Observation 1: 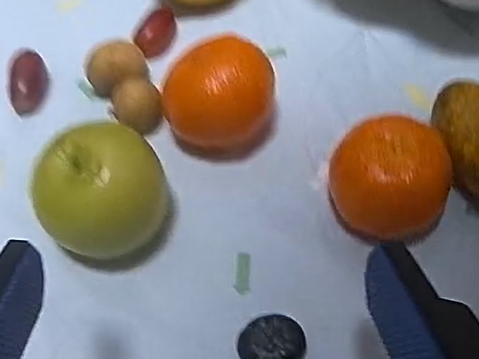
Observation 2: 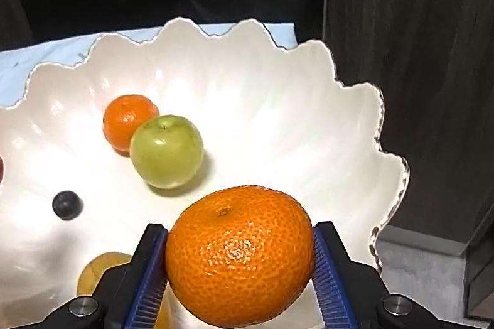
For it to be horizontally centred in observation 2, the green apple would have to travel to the right.
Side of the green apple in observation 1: left.
